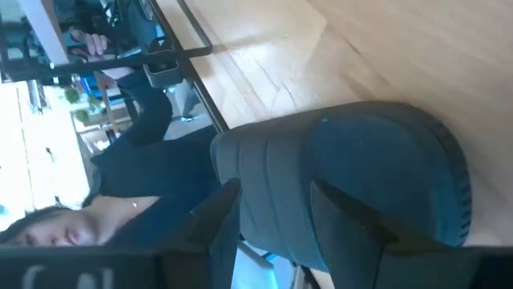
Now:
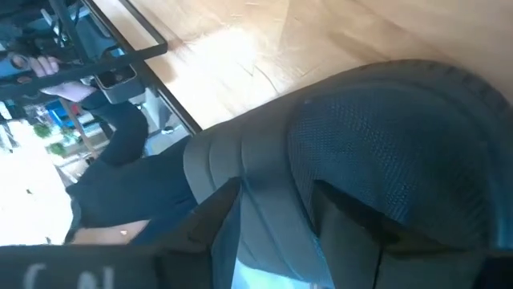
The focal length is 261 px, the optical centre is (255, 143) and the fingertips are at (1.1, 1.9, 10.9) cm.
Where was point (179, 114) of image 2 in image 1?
[209, 108]
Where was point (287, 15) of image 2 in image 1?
[313, 51]
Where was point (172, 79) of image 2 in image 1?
[209, 76]
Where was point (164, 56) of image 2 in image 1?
[207, 57]
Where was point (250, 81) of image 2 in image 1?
[276, 94]
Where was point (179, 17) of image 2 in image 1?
[227, 28]
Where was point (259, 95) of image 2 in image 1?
[281, 107]
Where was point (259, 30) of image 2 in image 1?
[289, 57]
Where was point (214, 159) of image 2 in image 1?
[243, 153]
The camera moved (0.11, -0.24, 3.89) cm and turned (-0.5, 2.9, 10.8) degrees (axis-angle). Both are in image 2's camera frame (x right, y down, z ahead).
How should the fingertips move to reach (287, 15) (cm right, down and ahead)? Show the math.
Match in image 1: (313, 51)
Lens distortion: small
Without the rotation = (313, 51) rotated by (0.5, -2.9, -10.8) degrees = (281, 41)
Disparity in y = 41 - 15 = 26 px
Pixels from centre = 41 - 143 = -102 px
Depth = (focal length · move down - pixels from centre · move ahead) / disparity = (261 · (-0.24) - (-102) · 3.89) / 26 = (-62.64 - (-396.78)) / 26 = 334.14 / 26 = 12.9 cm
Right of the camera = (x - centre x) · depth / focal length = (287 - 255) · 12.9 / 261 = 1.6 cm
Down from the camera = (y - centre y) · depth / focal length = (15 - 143) · 12.9 / 261 = -6.3 cm
From the fingertips = (right, down, depth) - fingertips = (1.6, -6.3, 12.9) - (1.1, 1.9, 10.9) = (0.5, -8.2, 2.0) cm
Between the fingers? no
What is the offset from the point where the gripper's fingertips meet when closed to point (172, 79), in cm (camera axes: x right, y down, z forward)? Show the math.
Match in image 1: (209, 76)
Lens distortion: small
Without the rotation = (209, 76) rotated by (0.5, -2.9, -10.8) degrees = (183, 84)
Disparity in x = 183 - 172 = 11 px
Pixels from centre = 183 - 255 = -72 px
Depth = (focal length · move right - pixels from centre · move ahead) / disparity = (261 · 0.11 - (-72) · 3.89) / 11 = (28.71 - (-280.08)) / 11 = 308.79 / 11 = 28.1 cm
Right of the camera = (x - centre x) · depth / focal length = (172 - 255) · 28.1 / 261 = -8.9 cm
Down from the camera = (y - centre y) · depth / focal length = (79 - 143) · 28.1 / 261 = -6.9 cm
From the fingertips = (right, down, depth) - fingertips = (-8.9, -6.9, 28.1) - (1.1, 1.9, 10.9) = (-10.0, -8.8, 17.2) cm
Between the fingers? no
